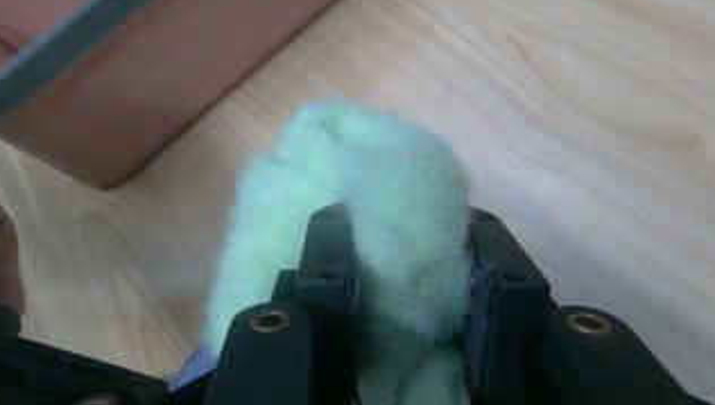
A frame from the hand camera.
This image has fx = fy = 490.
From the viewpoint of this photo, the fuzzy pale-green cloth near (x=383, y=195) is 8.8 cm away.
Out of the wooden table near (x=655, y=98) and point (x=48, y=333), the one further from the camera is point (x=48, y=333).
The range from the camera to point (x=424, y=220) is 8.5 cm.
Point (x=417, y=55) appears at a camera distance of 25.8 cm.
Depth comparison of point (x=19, y=385) and the pink bin near (x=134, y=55): the farther is the pink bin near (x=134, y=55).
The pink bin near (x=134, y=55) and the wooden table near (x=655, y=98) sit about 23.3 cm from each other.
As far as I can tell, point (x=464, y=218) is 9.0 cm from the camera.
The picture puts point (x=421, y=123) at a depth of 23.7 cm.
